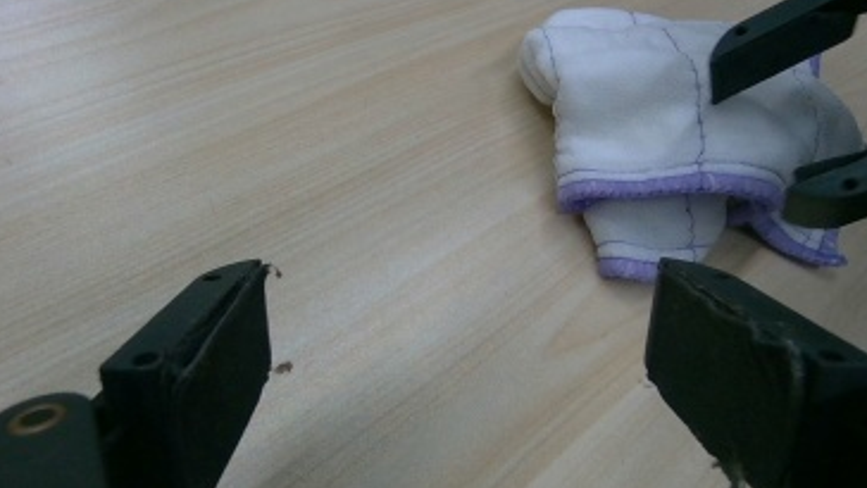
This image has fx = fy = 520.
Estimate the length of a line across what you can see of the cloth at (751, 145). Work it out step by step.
Real size: about 10.7 cm
Edges: (556, 145), (861, 145)
Size in pixels = 861 - 556 = 305 px
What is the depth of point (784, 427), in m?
0.06
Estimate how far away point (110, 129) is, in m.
0.17
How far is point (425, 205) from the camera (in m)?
0.17
